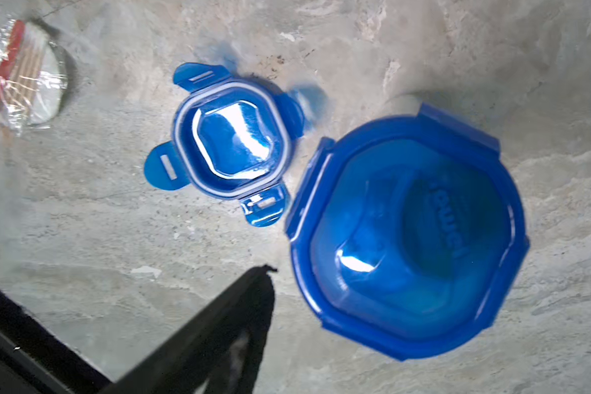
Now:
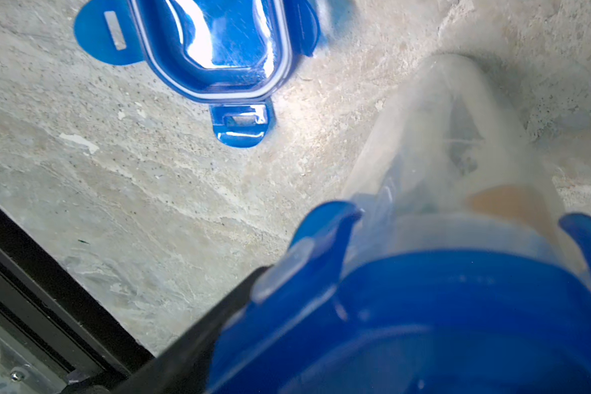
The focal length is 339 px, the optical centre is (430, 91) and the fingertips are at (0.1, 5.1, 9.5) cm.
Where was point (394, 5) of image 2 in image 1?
[349, 83]
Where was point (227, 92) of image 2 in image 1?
[251, 184]
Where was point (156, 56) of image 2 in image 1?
[198, 177]
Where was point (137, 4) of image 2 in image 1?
[180, 144]
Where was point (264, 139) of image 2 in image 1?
[284, 212]
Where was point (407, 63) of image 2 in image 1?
[369, 118]
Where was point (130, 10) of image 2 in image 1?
[176, 150]
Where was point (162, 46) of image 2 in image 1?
[200, 169]
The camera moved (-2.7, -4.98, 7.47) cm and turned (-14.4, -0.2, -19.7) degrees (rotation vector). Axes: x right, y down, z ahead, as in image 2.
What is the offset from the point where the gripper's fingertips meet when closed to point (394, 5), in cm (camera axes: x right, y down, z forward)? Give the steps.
In image 1: (349, 83)
Lens distortion: small, but non-square pixels can throw off triangulation
Depth ≈ 18.2 cm
Right of the camera ≈ -1.9 cm
Down from the camera ≈ -4.4 cm
From the fingertips = (right, down, depth) - fingertips = (-1.9, -4.4, 18.2) - (0.1, 5.1, 9.5) = (-2.0, -9.5, 8.7) cm
Between the fingers? no
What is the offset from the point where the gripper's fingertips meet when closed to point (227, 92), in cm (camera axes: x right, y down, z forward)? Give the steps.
In image 1: (251, 184)
Lens distortion: small, but non-square pixels can throw off triangulation
Depth ≈ 19.1 cm
Right of the camera = (x - centre x) × depth / focal length = (227 - 430) × 19.1 / 339 = -11.4 cm
Down from the camera = (y - centre y) × depth / focal length = (92 - 91) × 19.1 / 339 = 0.1 cm
From the fingertips = (right, down, depth) - fingertips = (-11.4, 0.1, 19.1) - (0.1, 5.1, 9.5) = (-11.5, -5.0, 9.6) cm
Between the fingers? no
